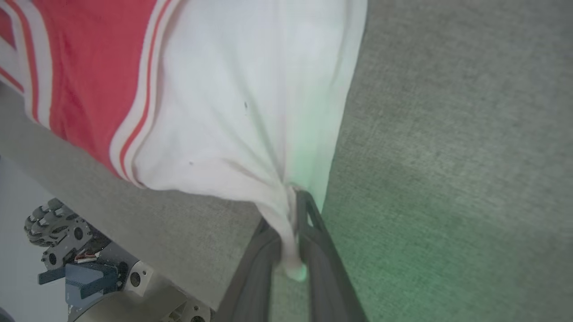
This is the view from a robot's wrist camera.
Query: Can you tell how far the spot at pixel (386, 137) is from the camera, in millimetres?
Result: 96 millimetres.
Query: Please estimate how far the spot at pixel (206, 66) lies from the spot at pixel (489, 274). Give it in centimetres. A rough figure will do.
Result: 15 centimetres.
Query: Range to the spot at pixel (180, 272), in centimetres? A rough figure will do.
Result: 14 centimetres.
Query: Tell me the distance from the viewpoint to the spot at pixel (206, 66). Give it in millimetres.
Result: 95 millimetres.
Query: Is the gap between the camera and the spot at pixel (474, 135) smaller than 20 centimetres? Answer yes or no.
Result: Yes.
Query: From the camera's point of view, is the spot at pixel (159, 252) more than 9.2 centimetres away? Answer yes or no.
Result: Yes.
